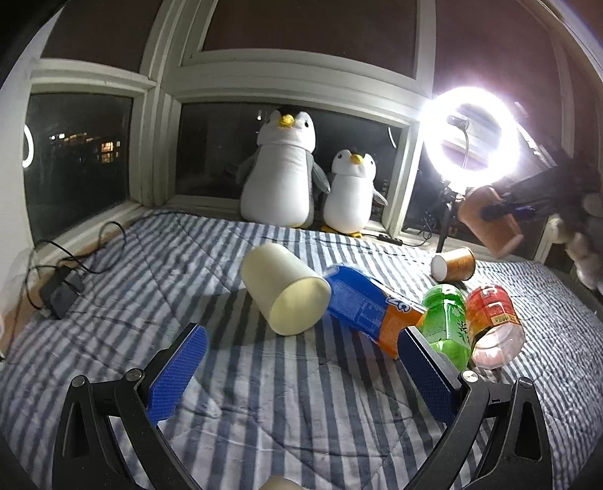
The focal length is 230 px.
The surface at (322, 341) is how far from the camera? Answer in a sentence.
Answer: It's 23.7 cm away.
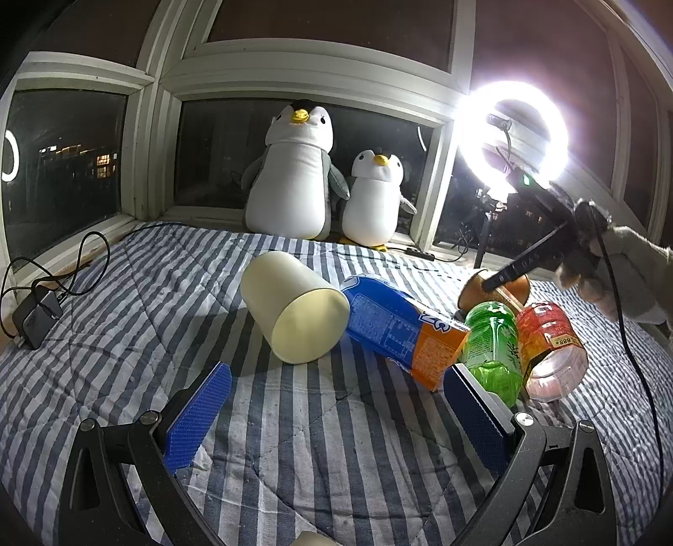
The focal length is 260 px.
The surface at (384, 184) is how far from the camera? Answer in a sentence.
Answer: It's 47.3 cm away.
